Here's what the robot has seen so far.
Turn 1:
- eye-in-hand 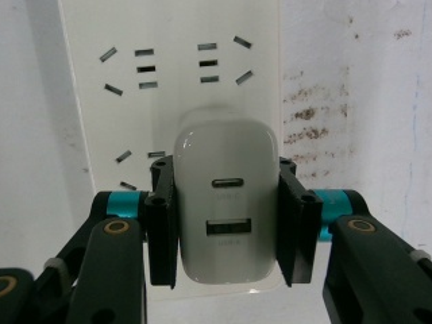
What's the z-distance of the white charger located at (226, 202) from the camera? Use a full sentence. From the lens, the white charger located at (226, 202) is about 8.4 centimetres away.
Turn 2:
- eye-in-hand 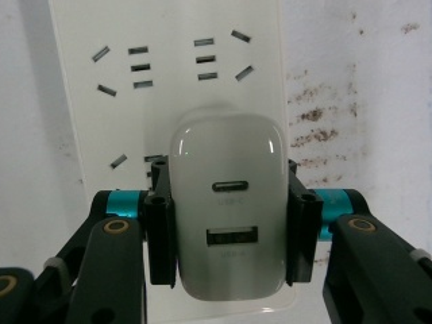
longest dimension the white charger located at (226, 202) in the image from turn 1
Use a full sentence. In the real world, the longest dimension of the white charger located at (226, 202) in the image from turn 1 is about 4.9 centimetres.
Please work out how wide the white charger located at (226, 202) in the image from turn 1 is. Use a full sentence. The white charger located at (226, 202) in the image from turn 1 is approximately 2.8 centimetres in width.
